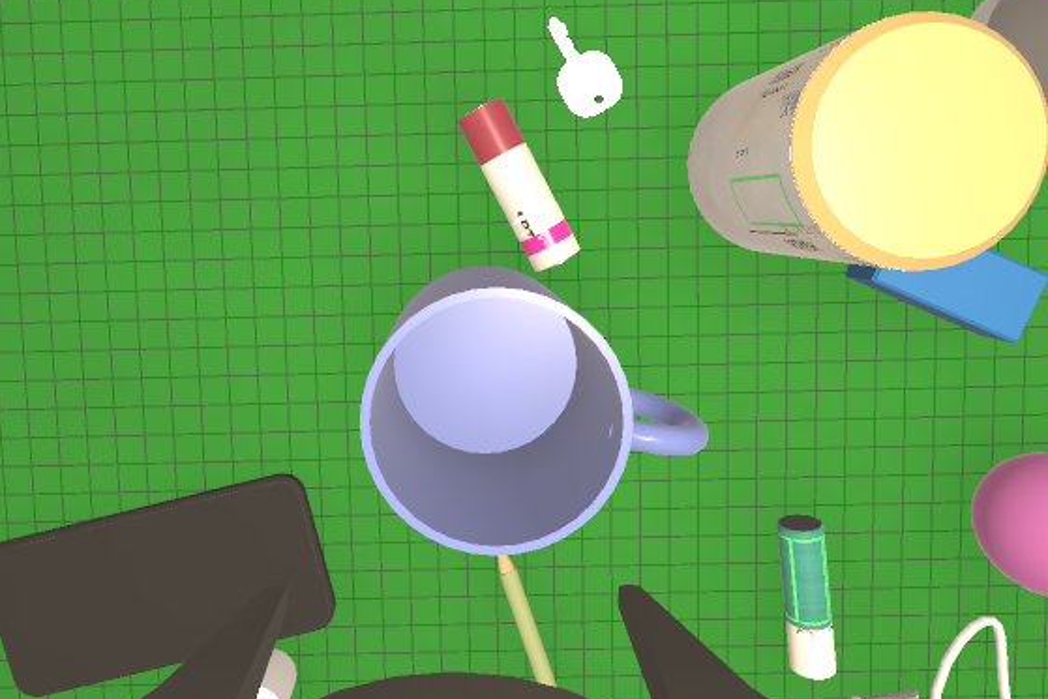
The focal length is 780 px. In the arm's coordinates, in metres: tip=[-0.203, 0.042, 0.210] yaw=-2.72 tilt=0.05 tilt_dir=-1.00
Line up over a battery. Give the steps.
Battery: pixel (518, 184)
Spot straight below the gripper: (454, 401)
Gap right in the picture ≈ 0.026 m
Gap up in the picture ≈ 0.091 m
Picture right, in the arm's axes = (cos(yaw), sin(yaw)) = (cos(-2.72), sin(-2.72)) = (-0.912, -0.409)
Picture up, in the arm's axes = (-sin(yaw), cos(yaw)) = (0.409, -0.912)
Move = gap right × picture right + gap up × picture up = 0.026 × (-0.912, -0.409) + 0.091 × (0.409, -0.912) = (0.014, -0.094) m
New position = tip + move = (-0.203, 0.042) + (0.014, -0.094) = (-0.189, -0.052) m
Distance to move = √(0.014² + (-0.094)²) = 0.095 m
Already lined up (within 0.02 m)? 0.095 ≥ 0.02, so no
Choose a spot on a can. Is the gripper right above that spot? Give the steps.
Can: pixel (878, 147)
Spot straight below the gripper: (454, 401)
Gap right in the picture ≈ 0.120 m
Gap up in the picture ≈ 0.100 m
Picture right, in the arm's axes = (cos(yaw), sin(yaw)) = (cos(-2.72), sin(-2.72)) = (-0.912, -0.409)
Picture up, in the arm's axes = (-sin(yaw), cos(yaw)) = (0.409, -0.912)
Move = gap right × picture right + gap up × picture up = 0.120 × (-0.912, -0.409) + 0.100 × (0.409, -0.912) = (-0.069, -0.140) m
New position = tip + move = (-0.203, 0.042) + (-0.069, -0.140) = (-0.272, -0.098) m
Distance to move = √((-0.069)² + (-0.140)²) = 0.156 m
Lined up (within 0.02 m)? 0.156 ≥ 0.02, so no
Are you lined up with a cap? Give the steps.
Cap: pixel (274, 688)
Spot straight below the gripper: (454, 401)
Gap right in the picture ≈ -0.074 m
Gap up in the picture ≈ -0.117 m
Picture right, in the arm's axes = (cos(yaw), sin(yaw)) = (cos(-2.72), sin(-2.72)) = (-0.912, -0.409)
Picture up, in the arm's axes = (-sin(yaw), cos(yaw)) = (0.409, -0.912)
Move = gap right × picture right + gap up × picture up = -0.074 × (-0.912, -0.409) + (-0.117) × (0.409, -0.912) = (0.020, 0.137) m
New position = tip + move = (-0.203, 0.042) + (0.020, 0.137) = (-0.183, 0.179) m
Distance to move = √(0.020² + 0.137²) = 0.138 m
Lined up (within 0.02 m)? 0.138 ≥ 0.02, so no
